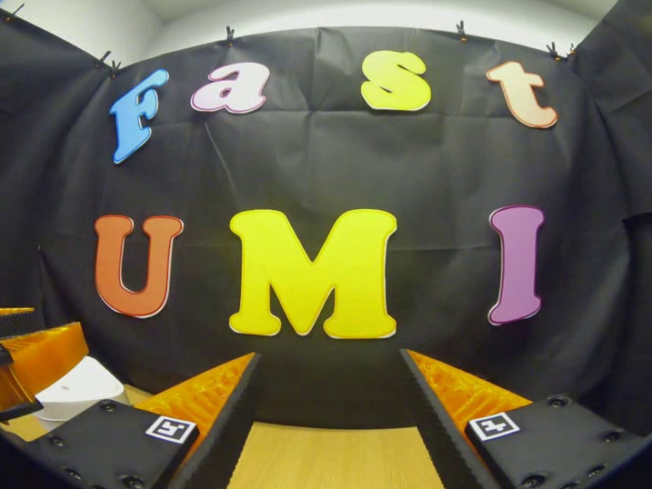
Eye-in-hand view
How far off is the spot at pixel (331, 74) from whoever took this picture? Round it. 63 cm.
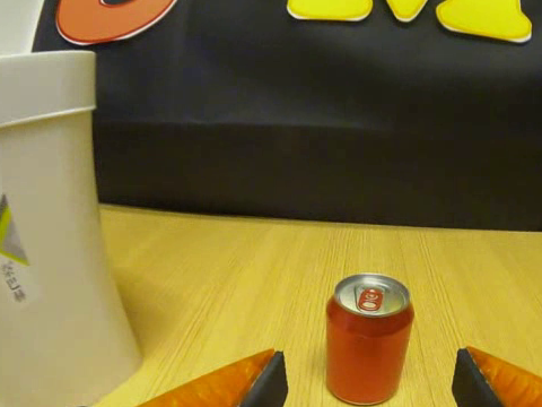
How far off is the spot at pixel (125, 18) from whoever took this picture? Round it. 48 cm.
